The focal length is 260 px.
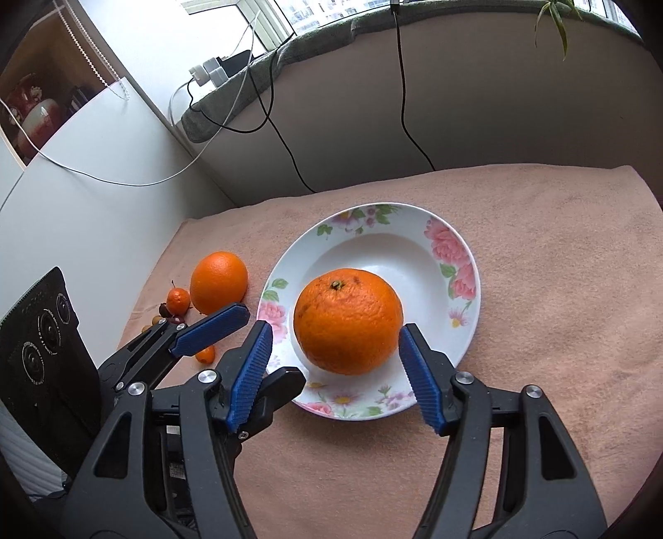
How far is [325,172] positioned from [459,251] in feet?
1.165

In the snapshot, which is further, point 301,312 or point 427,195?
point 427,195

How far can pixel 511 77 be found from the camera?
21.8 cm

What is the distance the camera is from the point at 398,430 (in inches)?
5.48

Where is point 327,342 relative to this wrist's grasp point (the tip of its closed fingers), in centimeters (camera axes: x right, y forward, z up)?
(-0.4, 0.0, -0.6)

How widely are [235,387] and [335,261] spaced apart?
17.3 centimetres

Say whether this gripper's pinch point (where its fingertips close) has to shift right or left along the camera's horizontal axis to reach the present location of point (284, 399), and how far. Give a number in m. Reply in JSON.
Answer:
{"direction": "left", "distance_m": 0.023}

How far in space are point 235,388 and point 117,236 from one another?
1.644 ft

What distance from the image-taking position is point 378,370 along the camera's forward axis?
0.529ft

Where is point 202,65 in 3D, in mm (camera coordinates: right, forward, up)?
(-261, 346, 392)

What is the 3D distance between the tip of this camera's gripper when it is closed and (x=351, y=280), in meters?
0.033

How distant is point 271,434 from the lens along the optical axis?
17.1cm

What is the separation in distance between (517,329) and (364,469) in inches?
5.65

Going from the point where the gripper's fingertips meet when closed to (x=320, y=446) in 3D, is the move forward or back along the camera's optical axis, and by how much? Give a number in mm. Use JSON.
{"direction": "forward", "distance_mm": 22}

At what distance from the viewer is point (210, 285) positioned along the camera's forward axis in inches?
9.50

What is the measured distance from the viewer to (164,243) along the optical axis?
0.470 meters

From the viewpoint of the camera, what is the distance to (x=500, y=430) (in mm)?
108

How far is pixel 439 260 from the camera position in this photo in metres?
0.180

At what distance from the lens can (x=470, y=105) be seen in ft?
0.917

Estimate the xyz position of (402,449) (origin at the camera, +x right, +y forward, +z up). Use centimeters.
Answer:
(4.5, 13.0, -12.3)

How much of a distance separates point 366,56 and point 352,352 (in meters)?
0.363

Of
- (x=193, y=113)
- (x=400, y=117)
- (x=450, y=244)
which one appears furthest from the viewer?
(x=193, y=113)

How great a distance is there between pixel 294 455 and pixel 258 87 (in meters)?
0.487

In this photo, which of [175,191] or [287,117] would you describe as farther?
[175,191]

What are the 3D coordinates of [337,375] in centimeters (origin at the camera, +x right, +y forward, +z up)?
(0.3, 16.9, -8.1)

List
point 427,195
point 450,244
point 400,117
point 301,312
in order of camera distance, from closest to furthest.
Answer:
1. point 301,312
2. point 450,244
3. point 427,195
4. point 400,117

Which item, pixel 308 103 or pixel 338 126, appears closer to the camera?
pixel 308 103
